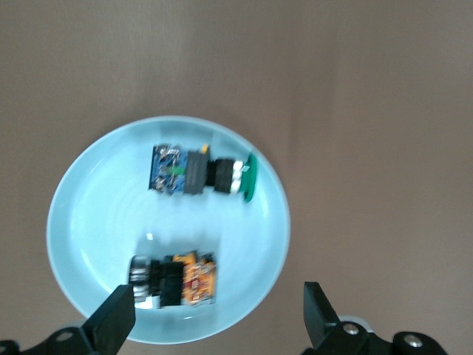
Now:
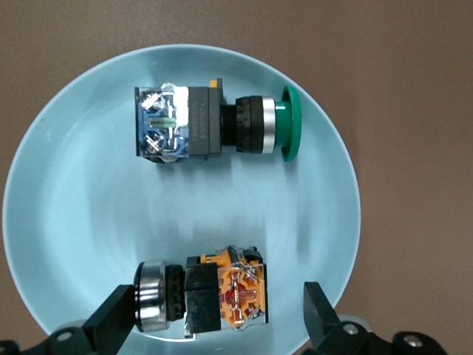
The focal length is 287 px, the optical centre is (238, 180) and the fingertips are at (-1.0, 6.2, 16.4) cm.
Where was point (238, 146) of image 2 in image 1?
[215, 187]
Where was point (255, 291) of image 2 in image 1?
[208, 282]
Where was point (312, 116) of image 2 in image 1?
[265, 176]
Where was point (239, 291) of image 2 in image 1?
[197, 281]
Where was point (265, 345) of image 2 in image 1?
[211, 318]
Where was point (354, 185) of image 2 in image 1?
[287, 222]
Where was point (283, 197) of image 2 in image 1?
[238, 222]
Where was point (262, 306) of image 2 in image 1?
[212, 292]
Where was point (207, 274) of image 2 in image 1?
[176, 269]
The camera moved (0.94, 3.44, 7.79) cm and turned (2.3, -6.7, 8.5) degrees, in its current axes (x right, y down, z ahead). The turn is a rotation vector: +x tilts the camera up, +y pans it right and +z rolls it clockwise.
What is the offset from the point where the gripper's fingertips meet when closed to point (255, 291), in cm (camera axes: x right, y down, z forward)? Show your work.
In image 1: (208, 282)
Lens distortion: small
Corrected for the turn = (208, 282) rotated by (-2.3, 6.7, -8.5) degrees = (258, 296)
Disparity in y = 296 - 291 = 5 px, too small to triangulate
Estimated depth ~ 14.7 cm
Right of the camera = (x - centre x) * depth / focal length = (255 - 238) * 14.7 / 287 = 0.9 cm
Down from the camera = (y - centre y) * depth / focal length = (291 - 180) * 14.7 / 287 = 5.7 cm
From the fingertips = (right, down, depth) - fingertips = (0.9, 5.7, 14.7) - (-1.0, 6.2, 16.4) = (1.9, -0.5, -1.7) cm
Between the fingers? yes
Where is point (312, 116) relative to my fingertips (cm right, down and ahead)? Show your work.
In image 1: (265, 176)
Lens distortion: small
Corrected for the turn = (265, 176) rotated by (-2.3, 6.7, -8.5) degrees = (299, 181)
Disparity in y = 181 - 116 = 65 px
Pixels from centre = 181 - 180 = 1 px
Depth = (focal length * move down - pixels from centre * move ahead) / disparity = (287 * 3.44 - 1 * 7.79) / 65 = (987.28 - 7.79) / 65 = 979.49 / 65 = 15.1 cm
Right of the camera = (x - centre x) * depth / focal length = (312 - 238) * 15.1 / 287 = 3.9 cm
Down from the camera = (y - centre y) * depth / focal length = (116 - 180) * 15.1 / 287 = -3.4 cm
From the fingertips = (right, down, depth) - fingertips = (3.9, -3.4, 15.1) - (-1.0, 6.2, 16.4) = (4.9, -9.6, -1.3) cm
Between the fingers? no
